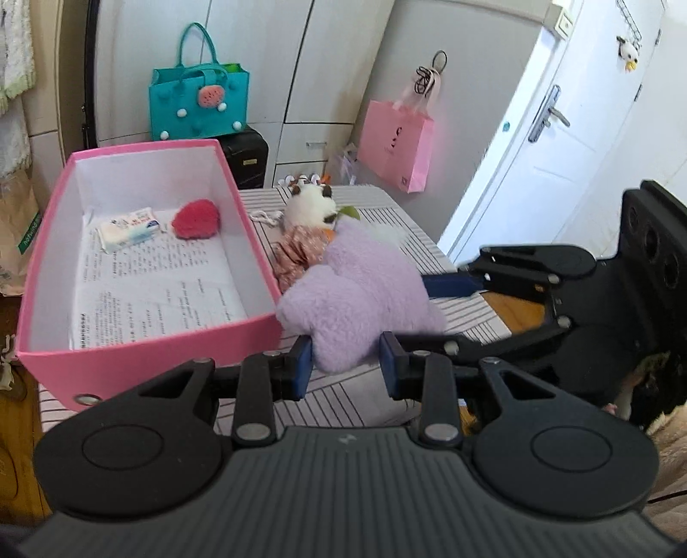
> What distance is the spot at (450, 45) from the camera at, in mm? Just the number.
839
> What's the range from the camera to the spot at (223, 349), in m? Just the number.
0.203
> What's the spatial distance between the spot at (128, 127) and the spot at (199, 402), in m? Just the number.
1.088
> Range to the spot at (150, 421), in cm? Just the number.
5.5
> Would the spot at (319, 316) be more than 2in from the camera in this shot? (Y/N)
Y
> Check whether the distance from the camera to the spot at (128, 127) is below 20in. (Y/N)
N
